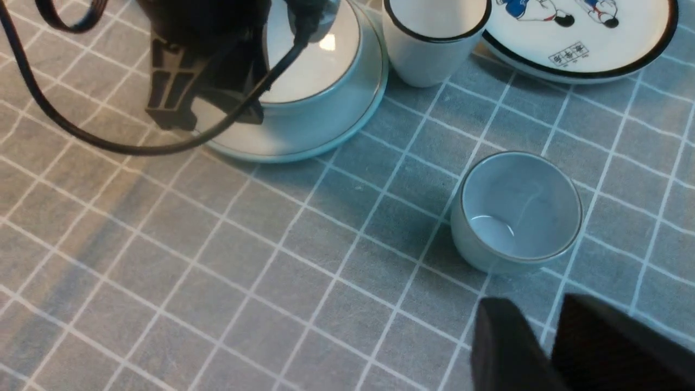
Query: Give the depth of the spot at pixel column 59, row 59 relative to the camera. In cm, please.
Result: Around 42.4 cm
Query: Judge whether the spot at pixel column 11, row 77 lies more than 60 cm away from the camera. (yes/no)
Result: No
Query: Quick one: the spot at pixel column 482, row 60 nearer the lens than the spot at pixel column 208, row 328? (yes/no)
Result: No
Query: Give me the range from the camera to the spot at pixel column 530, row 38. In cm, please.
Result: Around 43.6 cm
